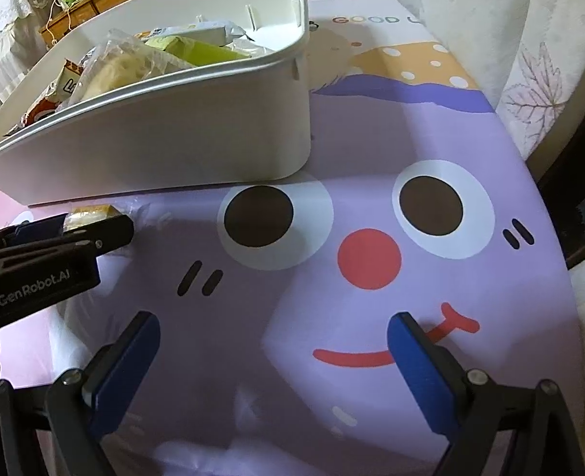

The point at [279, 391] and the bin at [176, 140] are 13 centimetres apart.
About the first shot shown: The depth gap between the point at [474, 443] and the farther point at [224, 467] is 6 centimetres.
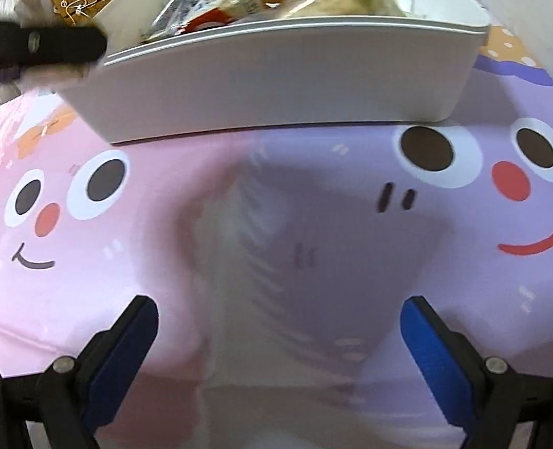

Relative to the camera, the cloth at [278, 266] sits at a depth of 17 centimetres.
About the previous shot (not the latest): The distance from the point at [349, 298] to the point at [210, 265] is 8 centimetres.
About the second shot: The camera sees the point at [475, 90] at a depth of 21 centimetres.
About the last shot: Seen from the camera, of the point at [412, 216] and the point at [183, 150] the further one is the point at [183, 150].
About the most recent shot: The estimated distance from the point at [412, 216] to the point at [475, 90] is 15 centimetres.
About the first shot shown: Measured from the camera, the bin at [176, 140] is 14 centimetres away.
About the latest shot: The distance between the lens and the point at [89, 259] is 20 centimetres.
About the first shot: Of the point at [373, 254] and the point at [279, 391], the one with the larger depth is the point at [373, 254].
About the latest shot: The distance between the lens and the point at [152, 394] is 15 centimetres.
